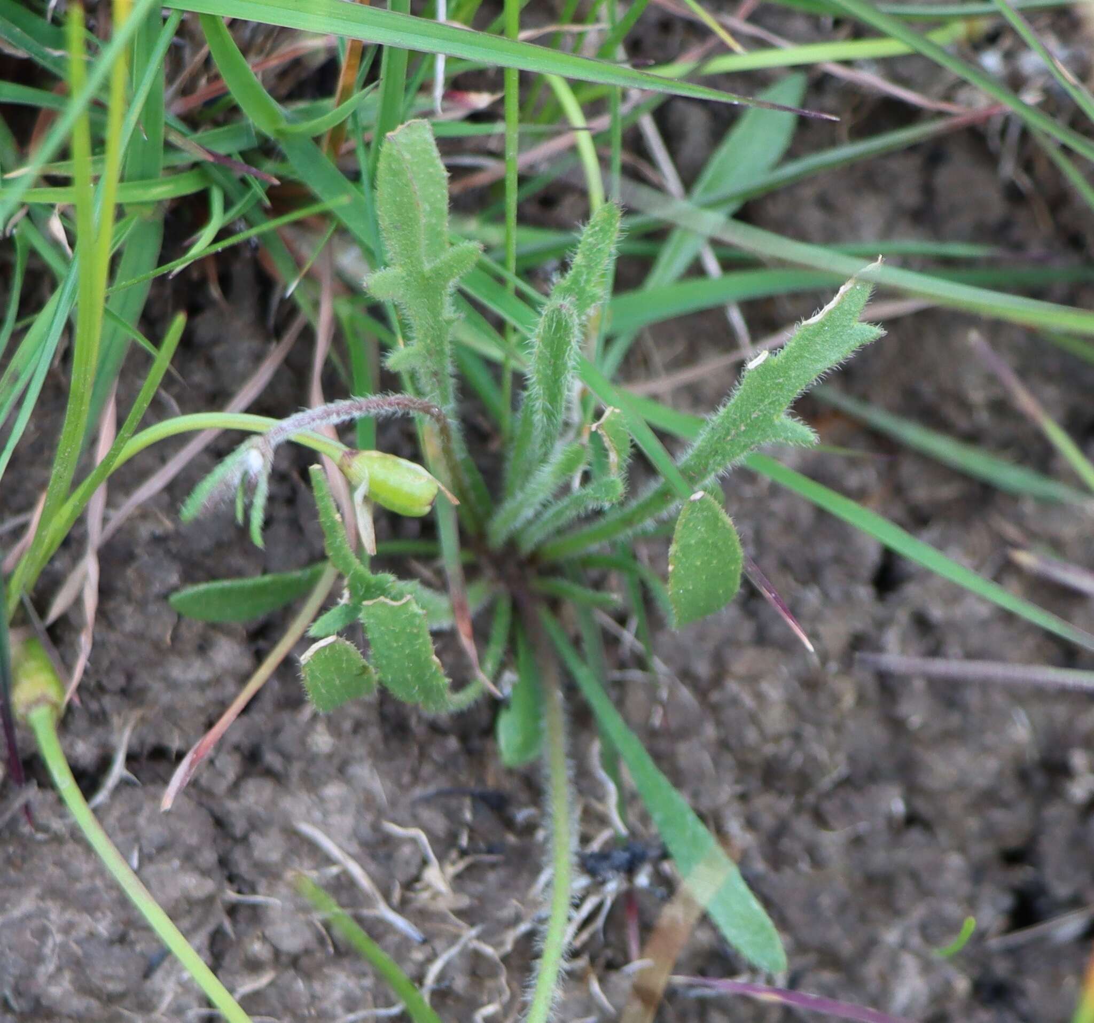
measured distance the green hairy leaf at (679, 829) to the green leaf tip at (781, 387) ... 4 cm
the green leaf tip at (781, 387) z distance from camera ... 13 cm
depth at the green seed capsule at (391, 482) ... 12 cm
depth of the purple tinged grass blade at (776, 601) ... 12 cm
